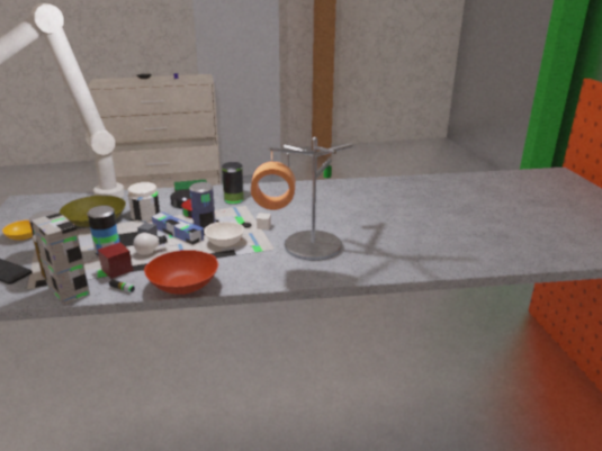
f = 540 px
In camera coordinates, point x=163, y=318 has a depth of 7 feet.
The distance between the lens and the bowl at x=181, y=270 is 4 feet.
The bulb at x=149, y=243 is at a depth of 4 feet.
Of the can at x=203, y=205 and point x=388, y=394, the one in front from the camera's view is the can at x=203, y=205.
